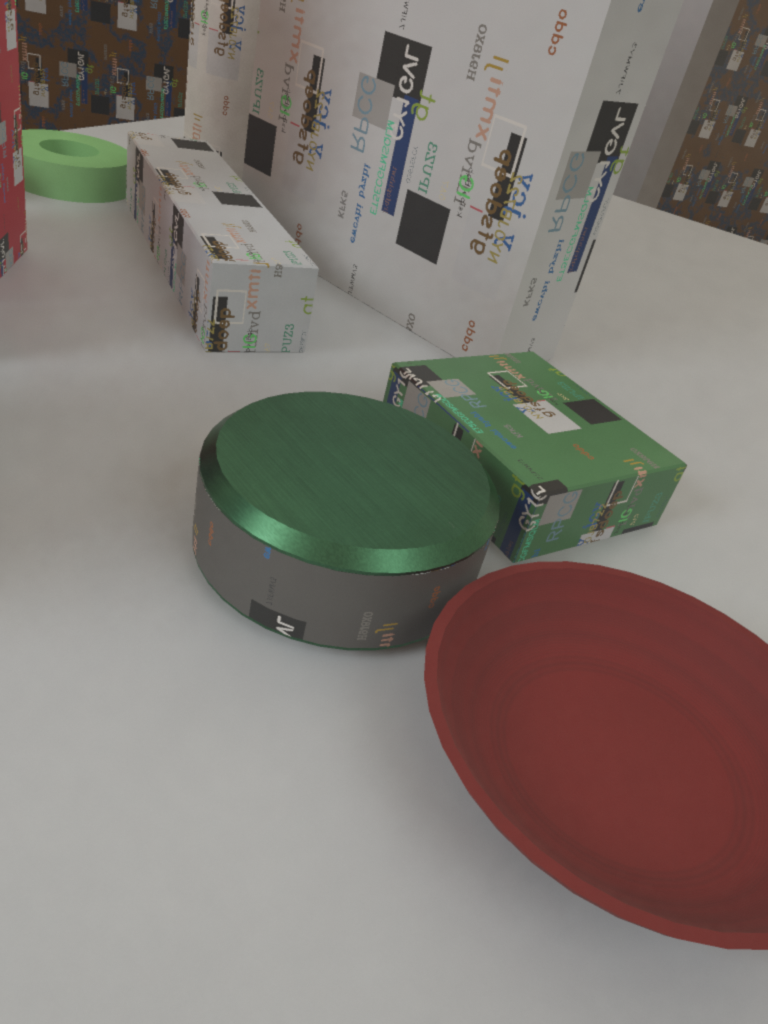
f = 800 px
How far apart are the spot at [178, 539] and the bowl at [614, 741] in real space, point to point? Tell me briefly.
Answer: Just about 132 millimetres.
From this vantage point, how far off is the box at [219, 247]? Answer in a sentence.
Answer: Its depth is about 321 millimetres.
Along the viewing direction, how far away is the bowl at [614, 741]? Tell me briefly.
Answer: 201 millimetres from the camera.
